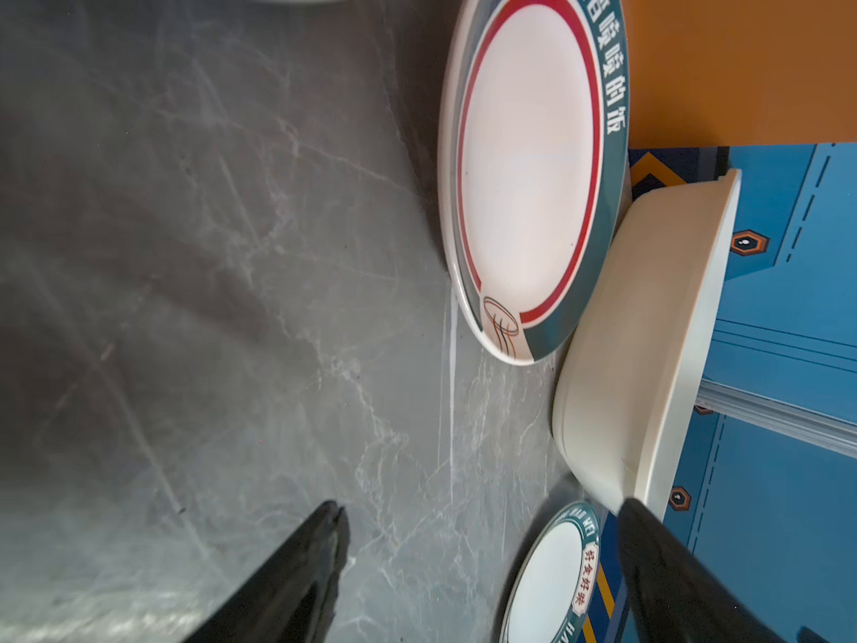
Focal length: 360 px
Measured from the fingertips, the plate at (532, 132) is 0.18 m away.
